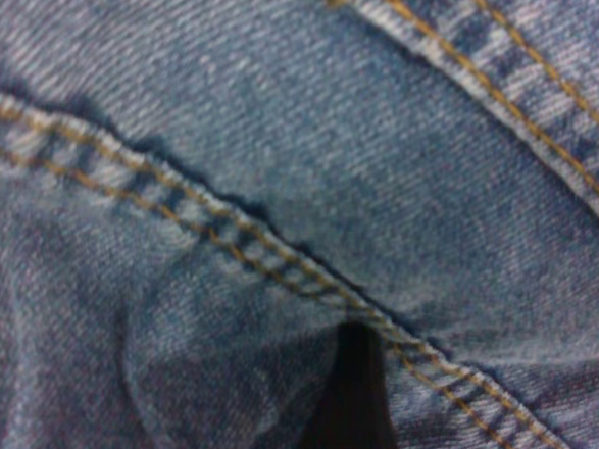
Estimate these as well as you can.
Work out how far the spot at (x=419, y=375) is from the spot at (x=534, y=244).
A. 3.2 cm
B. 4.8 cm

A.

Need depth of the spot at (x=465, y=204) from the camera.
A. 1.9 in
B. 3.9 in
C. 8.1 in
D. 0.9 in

B.

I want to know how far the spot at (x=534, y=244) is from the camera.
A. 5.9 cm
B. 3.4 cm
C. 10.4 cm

C.

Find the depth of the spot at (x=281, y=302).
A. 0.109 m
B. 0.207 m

A.

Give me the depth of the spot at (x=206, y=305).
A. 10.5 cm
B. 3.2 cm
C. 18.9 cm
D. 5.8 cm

A.

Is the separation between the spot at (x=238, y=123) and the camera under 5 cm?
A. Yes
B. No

B.

